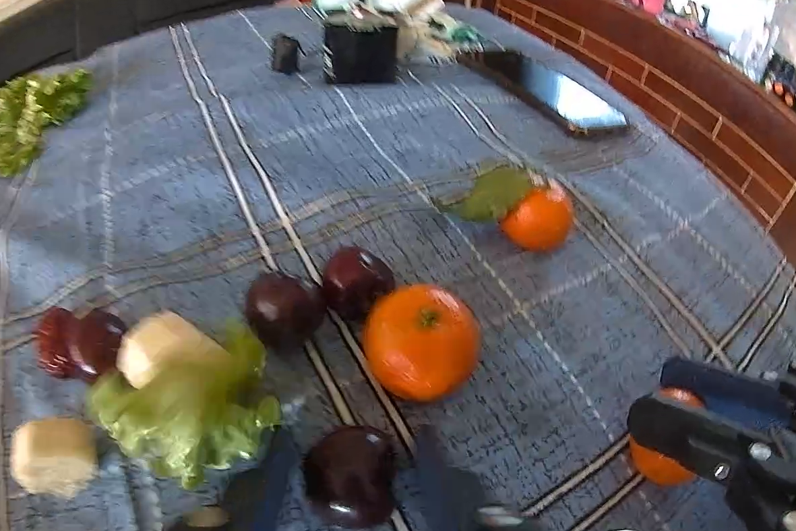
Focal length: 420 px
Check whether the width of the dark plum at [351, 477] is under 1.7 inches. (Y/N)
Y
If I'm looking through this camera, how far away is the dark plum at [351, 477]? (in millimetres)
106 millimetres
